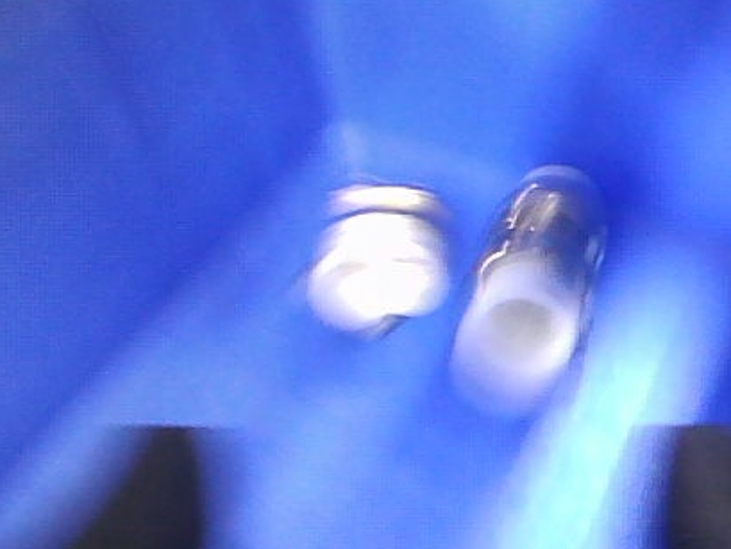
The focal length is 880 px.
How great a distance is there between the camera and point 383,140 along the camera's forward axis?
0.461 metres

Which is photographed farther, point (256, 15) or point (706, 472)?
point (256, 15)

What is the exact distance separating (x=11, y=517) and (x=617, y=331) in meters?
0.256

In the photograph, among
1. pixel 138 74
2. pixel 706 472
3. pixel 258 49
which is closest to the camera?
pixel 706 472

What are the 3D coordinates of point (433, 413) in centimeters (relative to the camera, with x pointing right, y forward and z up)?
(2.8, 36.7, -5.8)

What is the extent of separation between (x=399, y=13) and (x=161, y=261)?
15.5cm

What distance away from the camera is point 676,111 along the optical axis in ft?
1.200

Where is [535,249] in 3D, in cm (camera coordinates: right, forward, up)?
(7.4, 38.0, 1.1)

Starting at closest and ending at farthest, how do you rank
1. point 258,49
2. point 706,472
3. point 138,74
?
point 706,472
point 138,74
point 258,49

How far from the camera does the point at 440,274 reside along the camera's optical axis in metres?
0.404

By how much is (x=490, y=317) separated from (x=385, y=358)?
0.049 meters

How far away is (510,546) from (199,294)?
0.595 feet

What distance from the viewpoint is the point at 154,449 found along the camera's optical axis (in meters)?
0.105

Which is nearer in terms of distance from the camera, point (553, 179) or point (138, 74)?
point (138, 74)

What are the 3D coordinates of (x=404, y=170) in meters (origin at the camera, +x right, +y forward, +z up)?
(0.020, 0.459, 0.054)

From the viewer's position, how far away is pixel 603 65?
369 mm

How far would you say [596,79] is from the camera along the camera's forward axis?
14.77 inches

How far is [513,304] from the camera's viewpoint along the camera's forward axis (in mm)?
375

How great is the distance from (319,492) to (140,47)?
0.185 metres

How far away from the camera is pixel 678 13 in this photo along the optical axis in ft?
1.101

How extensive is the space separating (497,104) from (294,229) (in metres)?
0.118

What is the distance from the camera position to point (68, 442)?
1.230 feet

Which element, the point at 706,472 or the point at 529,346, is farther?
the point at 529,346
